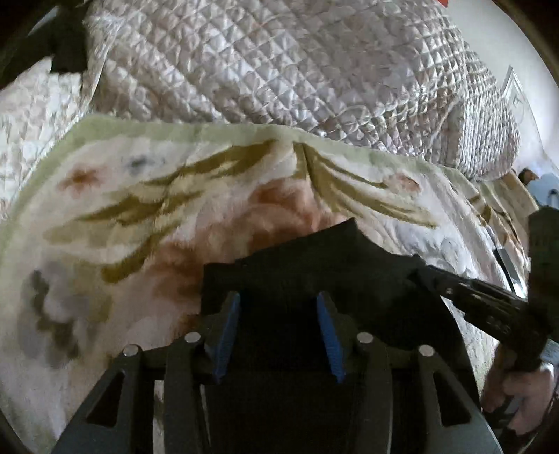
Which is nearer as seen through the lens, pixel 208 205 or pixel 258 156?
pixel 208 205

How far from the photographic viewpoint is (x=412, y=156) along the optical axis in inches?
16.00

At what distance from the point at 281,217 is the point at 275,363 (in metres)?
0.121

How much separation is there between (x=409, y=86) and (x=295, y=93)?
24.0cm

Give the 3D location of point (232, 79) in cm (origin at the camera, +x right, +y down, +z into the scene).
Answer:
(-7.4, -27.1, 28.4)

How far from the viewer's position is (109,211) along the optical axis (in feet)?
0.518

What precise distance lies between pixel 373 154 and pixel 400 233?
21.8cm

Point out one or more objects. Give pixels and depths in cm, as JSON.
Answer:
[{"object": "folded black pants", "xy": [314, 265], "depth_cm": 14.6}, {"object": "quilted silvery bedspread", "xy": [296, 62], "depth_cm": 28.7}, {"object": "fluffy floral blanket", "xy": [140, 209], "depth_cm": 17.3}]

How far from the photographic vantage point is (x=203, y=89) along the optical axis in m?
0.284

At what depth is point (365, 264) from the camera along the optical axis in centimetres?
15.6

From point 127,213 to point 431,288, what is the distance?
0.281 m

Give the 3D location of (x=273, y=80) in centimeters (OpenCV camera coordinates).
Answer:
(-0.6, -28.0, 30.1)

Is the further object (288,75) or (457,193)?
(457,193)

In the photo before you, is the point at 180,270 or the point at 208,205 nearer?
the point at 180,270

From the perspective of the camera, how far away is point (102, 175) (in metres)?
0.180

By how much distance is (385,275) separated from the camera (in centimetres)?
15.5

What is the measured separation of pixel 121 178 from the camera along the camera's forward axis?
18.7 cm

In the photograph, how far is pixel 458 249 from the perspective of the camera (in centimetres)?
24.6
